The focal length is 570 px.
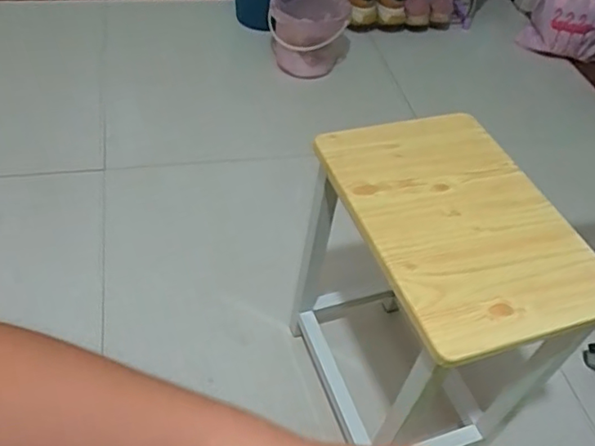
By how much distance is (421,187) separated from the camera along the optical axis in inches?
26.74

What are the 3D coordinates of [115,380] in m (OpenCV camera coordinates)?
(-0.100, 0.086, 0.311)

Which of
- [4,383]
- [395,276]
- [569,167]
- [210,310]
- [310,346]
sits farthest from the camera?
[569,167]

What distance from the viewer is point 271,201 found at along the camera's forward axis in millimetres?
1274

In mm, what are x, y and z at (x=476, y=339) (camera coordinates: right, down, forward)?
(170, 111, 547)

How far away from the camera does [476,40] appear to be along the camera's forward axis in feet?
6.21

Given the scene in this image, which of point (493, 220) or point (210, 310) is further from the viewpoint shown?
point (210, 310)

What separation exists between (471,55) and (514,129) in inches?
11.04

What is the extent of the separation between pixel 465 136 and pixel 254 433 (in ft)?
1.88

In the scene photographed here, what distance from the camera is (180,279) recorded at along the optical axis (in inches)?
48.42

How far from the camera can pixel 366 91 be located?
191.3 centimetres

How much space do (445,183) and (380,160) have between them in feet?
0.27

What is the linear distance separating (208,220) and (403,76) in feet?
3.16

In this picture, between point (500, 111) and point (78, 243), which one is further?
point (500, 111)

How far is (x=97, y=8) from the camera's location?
177.3 centimetres

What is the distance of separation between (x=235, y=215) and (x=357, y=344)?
1.316ft

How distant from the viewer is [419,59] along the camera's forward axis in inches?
73.96

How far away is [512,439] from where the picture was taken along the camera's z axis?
3.104ft

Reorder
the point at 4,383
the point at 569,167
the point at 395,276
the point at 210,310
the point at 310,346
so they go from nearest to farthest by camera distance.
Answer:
the point at 4,383 → the point at 395,276 → the point at 310,346 → the point at 210,310 → the point at 569,167

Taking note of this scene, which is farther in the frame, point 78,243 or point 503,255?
point 78,243

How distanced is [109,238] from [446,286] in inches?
34.47

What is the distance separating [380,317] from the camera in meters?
1.08

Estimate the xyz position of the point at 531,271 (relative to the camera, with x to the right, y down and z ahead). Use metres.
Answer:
(0.248, 0.052, 0.611)
